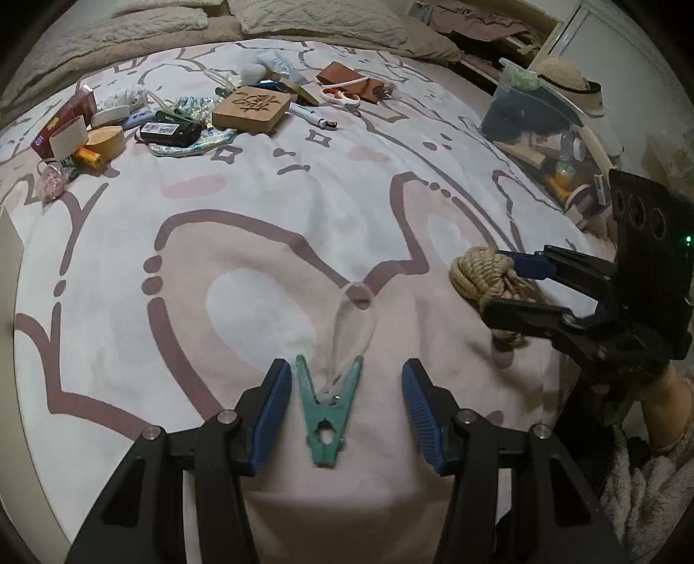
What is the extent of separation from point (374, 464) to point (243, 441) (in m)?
0.066

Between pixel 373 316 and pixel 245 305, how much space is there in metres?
0.066

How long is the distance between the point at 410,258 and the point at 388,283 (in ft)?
0.108

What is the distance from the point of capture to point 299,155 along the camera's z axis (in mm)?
205

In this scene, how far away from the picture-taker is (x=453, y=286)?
17.6cm

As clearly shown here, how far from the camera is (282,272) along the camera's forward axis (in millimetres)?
142

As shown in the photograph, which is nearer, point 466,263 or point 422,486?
point 422,486

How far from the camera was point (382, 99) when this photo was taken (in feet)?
1.186

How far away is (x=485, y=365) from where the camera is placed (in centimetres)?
15.0

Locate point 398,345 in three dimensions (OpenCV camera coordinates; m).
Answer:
(0.028, 0.025, 0.135)

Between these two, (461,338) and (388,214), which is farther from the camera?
(388,214)

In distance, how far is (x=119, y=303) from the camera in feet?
0.349

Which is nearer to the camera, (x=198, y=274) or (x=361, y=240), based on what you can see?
(x=198, y=274)

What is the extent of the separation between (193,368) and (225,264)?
0.192 feet

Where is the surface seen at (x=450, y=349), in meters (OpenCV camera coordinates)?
(0.062, 0.030, 0.147)

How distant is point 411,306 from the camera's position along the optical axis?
5.96 inches

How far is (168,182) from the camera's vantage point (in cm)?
15.4

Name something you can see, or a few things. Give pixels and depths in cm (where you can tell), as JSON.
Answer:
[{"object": "clear storage container", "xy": [546, 129]}, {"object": "green clothespin", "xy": [328, 414], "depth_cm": 10.9}, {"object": "wooden box", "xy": [251, 108], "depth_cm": 19.9}, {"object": "rope", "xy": [482, 277]}, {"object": "red box", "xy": [65, 119]}, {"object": "black case", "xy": [167, 132], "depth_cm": 16.2}]
